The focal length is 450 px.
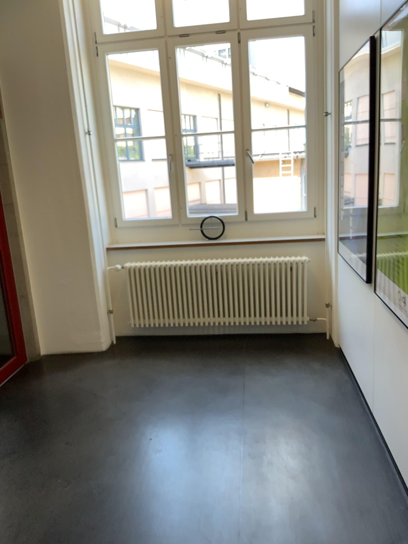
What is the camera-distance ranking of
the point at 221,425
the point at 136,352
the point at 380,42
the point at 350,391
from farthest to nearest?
the point at 136,352
the point at 350,391
the point at 221,425
the point at 380,42

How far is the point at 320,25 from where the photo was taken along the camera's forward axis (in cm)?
354

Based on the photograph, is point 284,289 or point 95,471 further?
point 284,289

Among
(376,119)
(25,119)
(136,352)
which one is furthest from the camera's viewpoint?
(136,352)

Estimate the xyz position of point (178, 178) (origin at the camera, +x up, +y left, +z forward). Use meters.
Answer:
(0.80, 0.22, 4.14)

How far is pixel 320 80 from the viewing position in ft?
12.3

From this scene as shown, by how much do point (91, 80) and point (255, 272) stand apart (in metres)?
2.16

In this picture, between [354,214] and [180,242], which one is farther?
[180,242]

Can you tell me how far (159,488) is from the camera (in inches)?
88.6

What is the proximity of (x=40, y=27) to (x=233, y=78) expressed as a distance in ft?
5.20

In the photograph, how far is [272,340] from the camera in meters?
4.03

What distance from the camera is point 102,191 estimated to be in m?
4.15

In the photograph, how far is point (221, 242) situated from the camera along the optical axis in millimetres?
4121

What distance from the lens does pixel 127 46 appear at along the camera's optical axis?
3914 millimetres

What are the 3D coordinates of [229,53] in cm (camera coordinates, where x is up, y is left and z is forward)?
(182, -23, 388)

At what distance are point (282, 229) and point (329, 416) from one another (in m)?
1.83

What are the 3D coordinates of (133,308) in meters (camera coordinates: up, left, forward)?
(-0.39, 0.63, 4.16)

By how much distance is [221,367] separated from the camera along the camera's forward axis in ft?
11.7

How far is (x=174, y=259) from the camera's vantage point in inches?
163

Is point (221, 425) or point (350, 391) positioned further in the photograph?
point (350, 391)

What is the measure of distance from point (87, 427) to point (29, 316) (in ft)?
4.63

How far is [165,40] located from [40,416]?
10.3ft

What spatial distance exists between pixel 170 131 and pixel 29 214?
1398 mm
